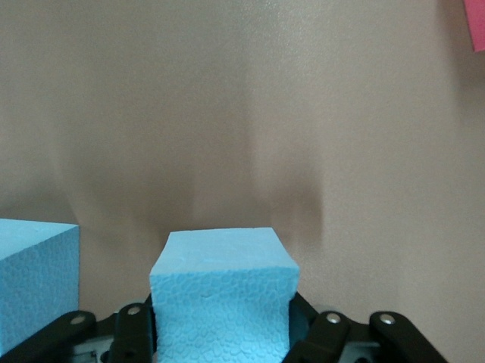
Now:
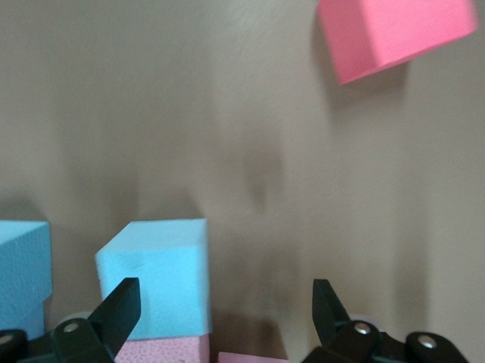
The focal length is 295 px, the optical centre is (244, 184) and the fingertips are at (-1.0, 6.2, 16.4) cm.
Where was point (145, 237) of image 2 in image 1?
[209, 252]
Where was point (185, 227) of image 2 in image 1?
[254, 236]
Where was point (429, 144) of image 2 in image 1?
out of view
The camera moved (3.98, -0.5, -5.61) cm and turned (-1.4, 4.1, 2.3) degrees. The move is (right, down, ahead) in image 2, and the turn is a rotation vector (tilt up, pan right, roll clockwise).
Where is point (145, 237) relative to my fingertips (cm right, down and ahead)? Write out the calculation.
Match in image 1: (209, 252)
Lens distortion: small
Corrected for the turn = (209, 252) rotated by (1.4, -4.1, -2.3) degrees = (190, 247)
Parallax in x = 190 - 145 = 45 px
Pixels from centre = 190 - 244 = -54 px
Depth = (focal length * move right - pixels from centre * move ahead) / parallax = (295 * 3.98 - (-54) * (-5.61)) / 45 = (1174.1 - 302.94) / 45 = 871.16 / 45 = 19.4 cm
Right of the camera = (x - centre x) * depth / focal length = (145 - 244) * 19.4 / 295 = -6.5 cm
Down from the camera = (y - centre y) * depth / focal length = (237 - 184) * 19.4 / 295 = 3.5 cm
From the fingertips = (right, down, depth) - fingertips = (-6.5, 3.5, 19.4) - (-1.0, 6.2, 16.4) = (-5.5, -2.7, 3.0) cm
Between the fingers? no
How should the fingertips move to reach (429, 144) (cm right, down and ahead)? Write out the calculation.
Match in image 1: out of view, so can't triangulate
Depth by eye ≈ 23.8 cm
Right of the camera ≈ 15.1 cm
Down from the camera ≈ -3.3 cm
From the fingertips = (right, down, depth) - fingertips = (15.1, -3.3, 23.8) - (-1.0, 6.2, 16.4) = (16.1, -9.5, 7.4) cm
Between the fingers? no
